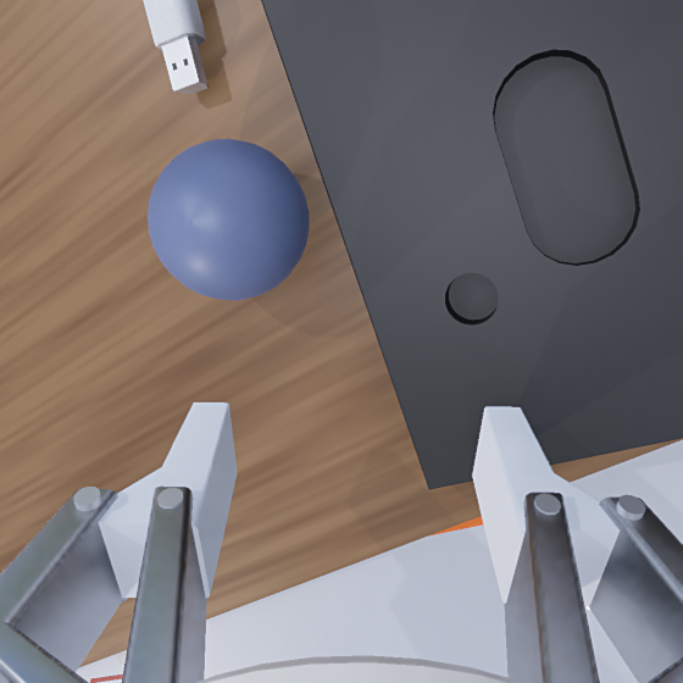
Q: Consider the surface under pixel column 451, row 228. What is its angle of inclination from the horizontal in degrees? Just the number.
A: 0
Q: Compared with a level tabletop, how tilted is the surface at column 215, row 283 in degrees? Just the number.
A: 47
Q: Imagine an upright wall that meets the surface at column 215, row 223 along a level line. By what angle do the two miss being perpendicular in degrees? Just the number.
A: 19
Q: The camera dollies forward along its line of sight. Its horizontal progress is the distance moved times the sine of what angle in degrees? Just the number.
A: 21
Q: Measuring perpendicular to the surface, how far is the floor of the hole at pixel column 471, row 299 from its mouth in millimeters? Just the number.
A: 7
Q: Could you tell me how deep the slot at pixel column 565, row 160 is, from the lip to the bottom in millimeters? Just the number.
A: 6
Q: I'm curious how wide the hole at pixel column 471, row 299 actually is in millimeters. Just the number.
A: 13
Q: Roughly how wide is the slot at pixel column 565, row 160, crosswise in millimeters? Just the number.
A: 24
